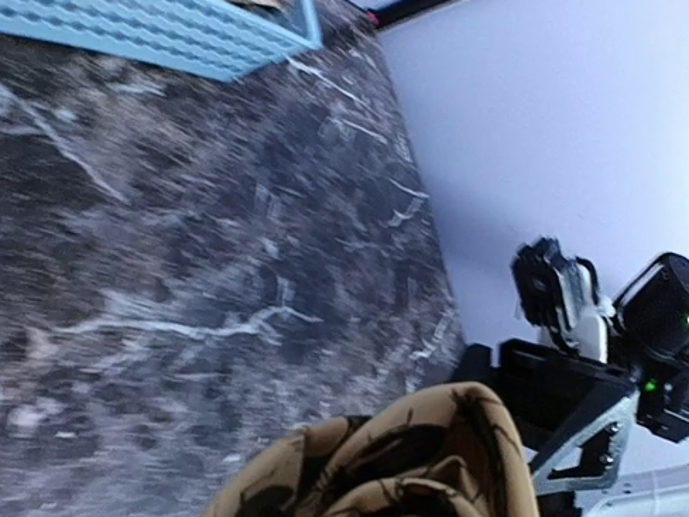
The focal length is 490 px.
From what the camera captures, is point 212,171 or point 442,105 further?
point 442,105

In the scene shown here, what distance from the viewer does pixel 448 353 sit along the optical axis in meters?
0.638

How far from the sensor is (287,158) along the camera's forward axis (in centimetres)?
41.4

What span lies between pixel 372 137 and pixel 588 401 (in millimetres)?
422

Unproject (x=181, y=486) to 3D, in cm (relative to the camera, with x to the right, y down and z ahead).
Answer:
(-9.4, 12.8, 24.4)

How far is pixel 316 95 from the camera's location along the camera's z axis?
19.09 inches

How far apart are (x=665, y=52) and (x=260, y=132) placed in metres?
0.617

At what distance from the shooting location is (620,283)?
658 mm

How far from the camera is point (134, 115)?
0.277 meters

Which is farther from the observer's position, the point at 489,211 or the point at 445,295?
the point at 489,211

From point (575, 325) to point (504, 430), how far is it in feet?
0.738

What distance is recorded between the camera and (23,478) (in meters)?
0.170

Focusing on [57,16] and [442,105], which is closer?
[57,16]

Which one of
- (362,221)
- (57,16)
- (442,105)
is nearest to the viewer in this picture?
(57,16)

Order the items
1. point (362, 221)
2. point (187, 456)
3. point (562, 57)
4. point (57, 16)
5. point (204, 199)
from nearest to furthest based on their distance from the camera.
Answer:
point (57, 16) → point (187, 456) → point (204, 199) → point (362, 221) → point (562, 57)

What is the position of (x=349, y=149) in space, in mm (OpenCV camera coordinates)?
(5, -119, 521)

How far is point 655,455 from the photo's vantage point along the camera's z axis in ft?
2.115

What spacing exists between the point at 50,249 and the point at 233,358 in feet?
0.460

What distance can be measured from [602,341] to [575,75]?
53.8 cm

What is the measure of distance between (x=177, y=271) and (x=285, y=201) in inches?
5.45

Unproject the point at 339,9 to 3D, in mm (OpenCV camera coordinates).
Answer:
(-10, -331, 587)

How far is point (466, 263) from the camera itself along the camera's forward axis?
76.2 cm

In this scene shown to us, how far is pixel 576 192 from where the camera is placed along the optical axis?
0.673 m
